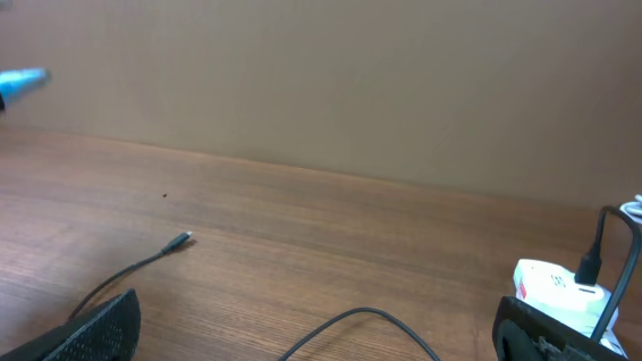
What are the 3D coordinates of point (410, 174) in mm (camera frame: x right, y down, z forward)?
(148, -10, 615)

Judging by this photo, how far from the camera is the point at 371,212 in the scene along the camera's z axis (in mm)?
522

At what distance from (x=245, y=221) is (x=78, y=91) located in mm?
506

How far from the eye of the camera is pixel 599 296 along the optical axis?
0.298 m

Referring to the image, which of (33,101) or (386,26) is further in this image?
(33,101)

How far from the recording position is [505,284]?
1.296 ft

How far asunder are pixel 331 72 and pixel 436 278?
348 mm

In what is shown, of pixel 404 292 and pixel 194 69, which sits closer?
pixel 404 292

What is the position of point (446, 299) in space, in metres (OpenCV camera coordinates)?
(0.126, 0.119, 0.370)

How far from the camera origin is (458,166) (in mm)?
589

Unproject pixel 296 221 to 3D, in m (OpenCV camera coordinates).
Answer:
(-0.032, 0.055, 0.490)

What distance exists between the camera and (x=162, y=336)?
31.1 centimetres

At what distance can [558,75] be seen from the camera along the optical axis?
0.503 m

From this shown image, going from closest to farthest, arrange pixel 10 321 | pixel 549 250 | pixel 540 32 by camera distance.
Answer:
pixel 10 321, pixel 549 250, pixel 540 32

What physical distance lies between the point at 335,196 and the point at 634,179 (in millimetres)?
434

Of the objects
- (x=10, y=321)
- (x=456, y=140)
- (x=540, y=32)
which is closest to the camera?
(x=10, y=321)

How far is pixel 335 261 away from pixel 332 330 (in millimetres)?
100

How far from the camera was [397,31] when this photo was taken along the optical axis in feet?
1.744

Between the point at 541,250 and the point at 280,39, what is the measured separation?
474 mm

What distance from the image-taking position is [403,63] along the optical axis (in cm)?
54.7

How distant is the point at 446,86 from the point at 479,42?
0.072 metres

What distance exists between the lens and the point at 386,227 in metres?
0.489

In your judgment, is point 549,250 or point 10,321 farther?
point 549,250
